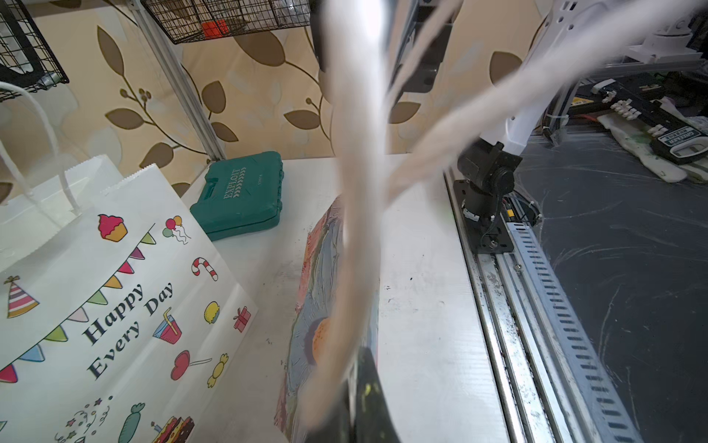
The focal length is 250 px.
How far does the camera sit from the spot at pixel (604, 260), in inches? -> Approximately 16.0 inches.
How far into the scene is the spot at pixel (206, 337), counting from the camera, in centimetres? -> Approximately 31.7 centimetres.
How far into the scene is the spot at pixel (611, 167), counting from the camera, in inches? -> Approximately 21.8 inches.
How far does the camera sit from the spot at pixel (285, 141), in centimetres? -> Approximately 80.6 centimetres.
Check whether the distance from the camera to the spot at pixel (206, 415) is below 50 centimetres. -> Yes.
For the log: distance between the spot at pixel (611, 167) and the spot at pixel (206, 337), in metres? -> Approximately 0.844 metres.
